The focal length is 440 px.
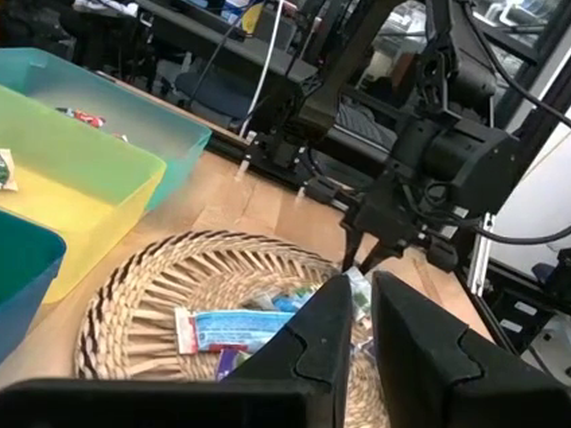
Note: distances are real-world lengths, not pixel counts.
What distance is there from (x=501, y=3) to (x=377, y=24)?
99.51 inches

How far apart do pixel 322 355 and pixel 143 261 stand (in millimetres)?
337

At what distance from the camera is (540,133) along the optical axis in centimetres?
68.7

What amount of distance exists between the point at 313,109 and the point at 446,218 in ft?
1.101

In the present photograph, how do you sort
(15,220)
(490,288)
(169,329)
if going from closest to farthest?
(15,220) < (169,329) < (490,288)

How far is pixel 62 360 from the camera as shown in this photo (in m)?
0.273

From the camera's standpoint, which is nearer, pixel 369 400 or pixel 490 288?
pixel 369 400

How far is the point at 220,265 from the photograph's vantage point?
1.382 feet

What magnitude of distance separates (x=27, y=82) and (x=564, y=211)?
255.2 cm

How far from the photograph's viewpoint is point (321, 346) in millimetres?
66

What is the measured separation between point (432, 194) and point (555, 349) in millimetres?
2391

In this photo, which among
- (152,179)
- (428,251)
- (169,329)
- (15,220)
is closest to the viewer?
(15,220)

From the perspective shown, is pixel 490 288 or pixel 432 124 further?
pixel 490 288

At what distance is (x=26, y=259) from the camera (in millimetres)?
267

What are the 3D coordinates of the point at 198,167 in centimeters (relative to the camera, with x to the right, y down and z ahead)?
(-12.7, -6.8, 65.3)

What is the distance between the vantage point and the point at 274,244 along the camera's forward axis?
505mm

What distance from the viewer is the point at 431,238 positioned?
0.462 metres

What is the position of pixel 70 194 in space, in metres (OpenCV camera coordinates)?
(-0.212, -0.019, 0.443)

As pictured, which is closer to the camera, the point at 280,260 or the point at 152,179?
the point at 152,179

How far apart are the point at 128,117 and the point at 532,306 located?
77.6 cm

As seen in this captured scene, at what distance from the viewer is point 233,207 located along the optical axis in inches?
22.88

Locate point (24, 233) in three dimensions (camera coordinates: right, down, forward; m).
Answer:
(-0.152, 0.011, 0.262)

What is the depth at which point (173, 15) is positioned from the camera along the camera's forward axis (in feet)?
3.340
